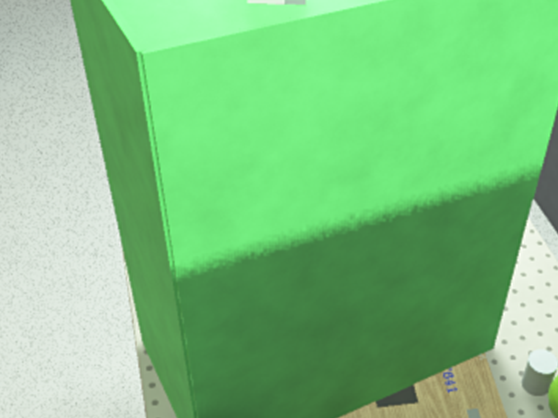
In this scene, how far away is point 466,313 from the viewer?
955mm

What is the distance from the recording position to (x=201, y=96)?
59.8cm

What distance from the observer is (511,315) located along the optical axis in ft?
3.565

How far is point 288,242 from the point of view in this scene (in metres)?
0.737

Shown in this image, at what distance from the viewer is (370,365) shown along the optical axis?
931 mm

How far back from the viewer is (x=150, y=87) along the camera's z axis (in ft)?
1.886

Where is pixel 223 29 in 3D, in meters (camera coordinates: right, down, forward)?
(-0.038, -0.127, 0.581)

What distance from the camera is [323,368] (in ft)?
2.922

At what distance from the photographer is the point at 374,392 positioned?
3.196ft

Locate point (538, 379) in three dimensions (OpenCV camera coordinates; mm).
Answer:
(319, 211, 965)

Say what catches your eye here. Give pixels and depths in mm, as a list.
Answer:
- cylinder (539,373): 957 mm
